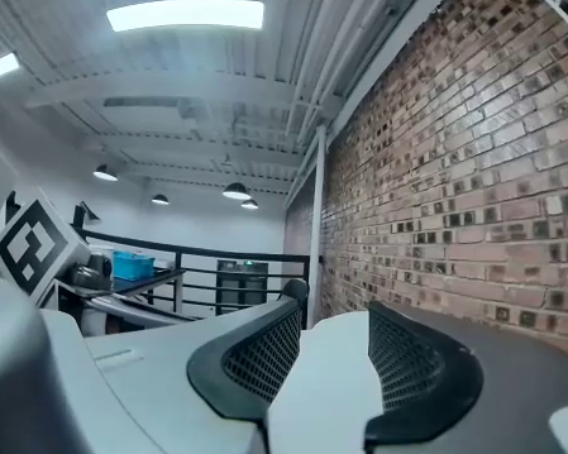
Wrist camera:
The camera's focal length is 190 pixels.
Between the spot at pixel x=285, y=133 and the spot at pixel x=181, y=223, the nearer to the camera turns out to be the spot at pixel x=285, y=133.
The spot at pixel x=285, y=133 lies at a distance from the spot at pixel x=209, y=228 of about 3.44 meters.
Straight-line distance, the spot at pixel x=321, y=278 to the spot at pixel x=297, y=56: 2.47 meters.
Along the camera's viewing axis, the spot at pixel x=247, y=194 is 3.59 meters out.
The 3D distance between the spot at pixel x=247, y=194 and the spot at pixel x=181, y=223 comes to 2.60 meters.
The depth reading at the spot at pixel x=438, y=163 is 0.59 meters.
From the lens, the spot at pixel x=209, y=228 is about 5.03 meters away.
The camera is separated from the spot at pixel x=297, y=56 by 1.58 meters.
